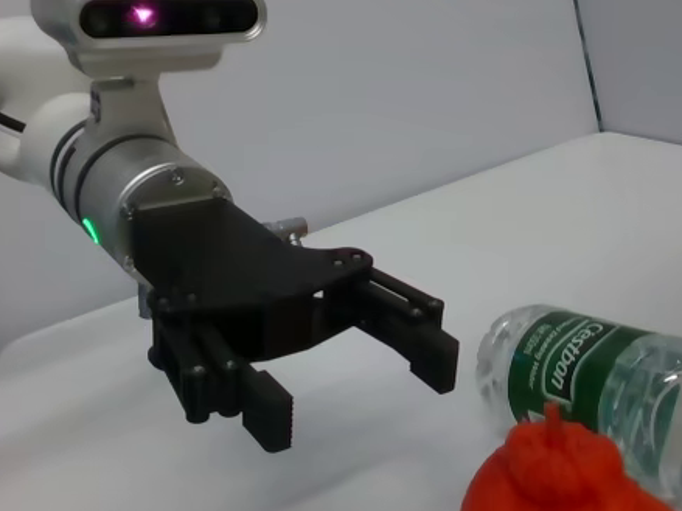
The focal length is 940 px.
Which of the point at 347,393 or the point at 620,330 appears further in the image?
the point at 347,393

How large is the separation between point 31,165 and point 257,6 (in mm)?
149

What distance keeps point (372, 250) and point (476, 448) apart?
0.34 metres

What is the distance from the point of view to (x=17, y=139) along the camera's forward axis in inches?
18.66

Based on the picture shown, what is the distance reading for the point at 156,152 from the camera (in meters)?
0.41

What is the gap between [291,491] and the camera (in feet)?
1.56

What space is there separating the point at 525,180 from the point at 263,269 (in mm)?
552

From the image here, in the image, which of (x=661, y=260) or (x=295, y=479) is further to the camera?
(x=661, y=260)

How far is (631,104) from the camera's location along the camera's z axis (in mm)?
871

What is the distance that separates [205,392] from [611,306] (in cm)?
33.1

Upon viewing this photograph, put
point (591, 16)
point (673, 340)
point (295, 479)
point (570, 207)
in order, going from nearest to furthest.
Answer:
point (673, 340) → point (295, 479) → point (570, 207) → point (591, 16)

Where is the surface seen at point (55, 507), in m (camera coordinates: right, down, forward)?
(-0.156, 0.137, 0.532)

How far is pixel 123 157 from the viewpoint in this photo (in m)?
0.41

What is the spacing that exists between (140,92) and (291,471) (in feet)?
0.68

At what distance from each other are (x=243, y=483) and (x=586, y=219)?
35.6 cm

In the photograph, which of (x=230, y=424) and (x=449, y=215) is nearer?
(x=230, y=424)

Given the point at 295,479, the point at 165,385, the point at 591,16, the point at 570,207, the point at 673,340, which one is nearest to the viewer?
the point at 673,340

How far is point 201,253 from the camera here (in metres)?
0.36

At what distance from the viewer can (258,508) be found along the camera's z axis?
46.8cm

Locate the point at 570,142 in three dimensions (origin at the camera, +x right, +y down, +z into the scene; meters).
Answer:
(0.230, -0.113, 0.930)

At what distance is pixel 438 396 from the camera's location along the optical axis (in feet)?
1.70

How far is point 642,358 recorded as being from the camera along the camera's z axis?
0.37 m

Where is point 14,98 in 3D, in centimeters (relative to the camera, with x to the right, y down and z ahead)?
(-16.1, -7.8, 47.3)
